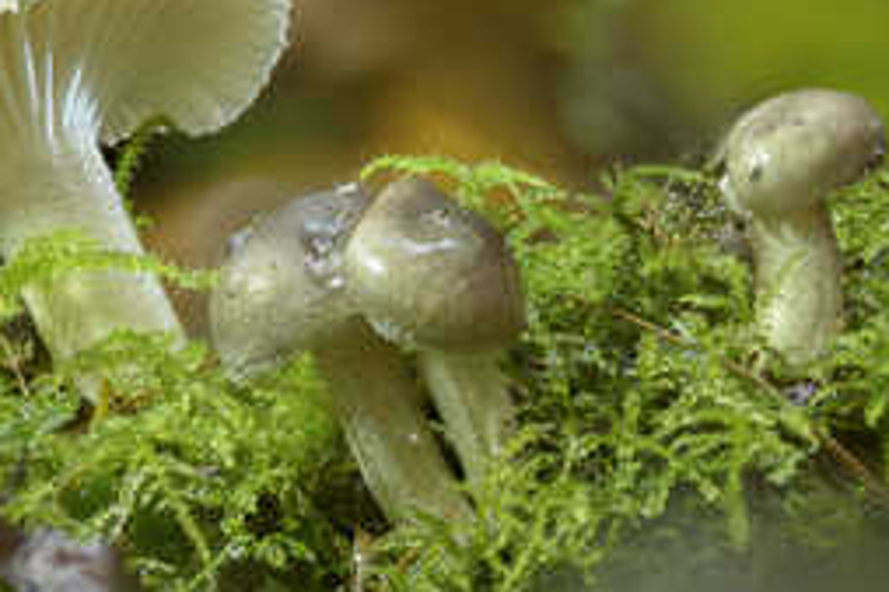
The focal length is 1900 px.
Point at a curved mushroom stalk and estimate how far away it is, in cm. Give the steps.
Location: (341, 341)
Endpoints: (253, 222), (442, 516)
Size in the image = √((442 − 253)² + (516 − 222)²) = 350 px
True size ≈ 2.3 cm
Distance = focal length × true size / size in the image = 1900 × 2.3 / 350 = 12.5 cm
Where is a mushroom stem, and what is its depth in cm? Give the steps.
Location: (99, 222)
Endpoints: (33, 169), (117, 331)
Size in the image = √((117 − 33)² + (331 − 169)²) = 182 px
True size ≈ 1.5 cm
Distance = focal length × true size / size in the image = 1900 × 1.5 / 182 = 15.7 cm
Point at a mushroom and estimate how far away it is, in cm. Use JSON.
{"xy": [19, 89], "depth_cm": 14.9}
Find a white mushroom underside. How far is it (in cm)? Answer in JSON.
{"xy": [12, 96], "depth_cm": 14.8}
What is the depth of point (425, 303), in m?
0.113
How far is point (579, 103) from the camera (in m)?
0.192
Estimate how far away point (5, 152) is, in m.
0.154
